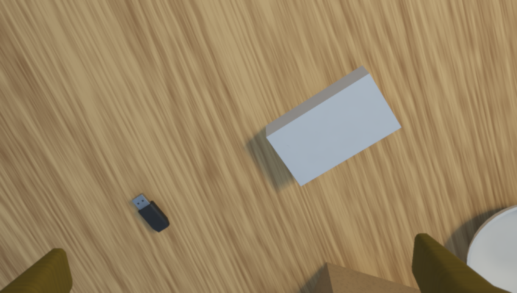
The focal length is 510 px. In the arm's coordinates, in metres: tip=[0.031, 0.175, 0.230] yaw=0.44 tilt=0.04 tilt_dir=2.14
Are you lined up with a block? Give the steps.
Block: at (331, 126)
Spot straight below the gripper: (250, 49)
Error right in the image ≈ 0.065 m
Error up in the image ≈ -0.062 m
Image right, in the arm's axes = (cos(yaw), sin(yaw)) = (cos(0.44), sin(0.44)) = (0.905, 0.426)
Image up, in the arm's axes = (-sin(yaw), cos(yaw)) = (-0.426, 0.905)
Move = error right * image right + error up * image up = 0.065 * (0.905, 0.426) + (-0.062) * (-0.426, 0.905) = (0.085, -0.028) m
Goal = tip + move = (0.031, 0.175) + (0.085, -0.028) = (0.116, 0.147) m
Length of the move = sqrt(0.085^2 + (-0.028)^2) = 0.089 m
Lined up (within 0.02 m)? 0.089 >= 0.02, so no
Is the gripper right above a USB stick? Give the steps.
USB stick: at (151, 213)
Spot straight below the gripper: (250, 49)
Error right in the image ≈ -0.099 m
Error up in the image ≈ -0.148 m
Image right, in the arm's axes = (cos(yaw), sin(yaw)) = (cos(0.44), sin(0.44)) = (0.905, 0.426)
Image up, in the arm's axes = (-sin(yaw), cos(yaw)) = (-0.426, 0.905)
Move = error right * image right + error up * image up = -0.099 * (0.905, 0.426) + (-0.148) * (-0.426, 0.905) = (-0.027, -0.176) m
Goal = tip + move = (0.031, 0.175) + (-0.027, -0.176) = (0.004, -0.001) m
Length of the move = sqrt((-0.027)^2 + (-0.176)^2) = 0.178 m
Lined up (within 0.02 m)? 0.178 >= 0.02, so no
